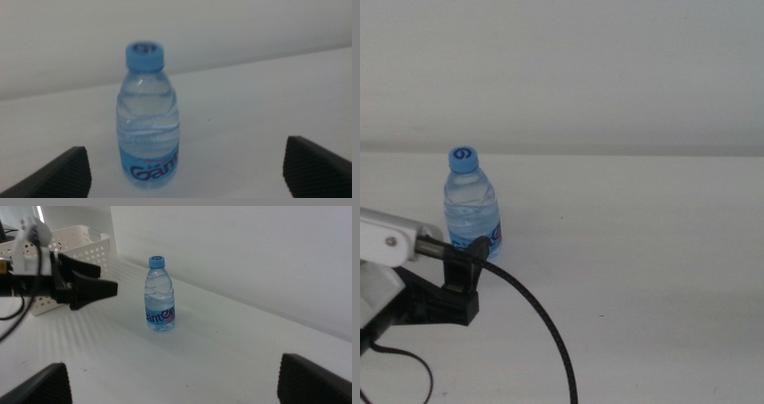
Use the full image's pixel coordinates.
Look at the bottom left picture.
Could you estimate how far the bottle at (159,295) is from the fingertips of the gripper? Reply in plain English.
I estimate 43.0 centimeters.

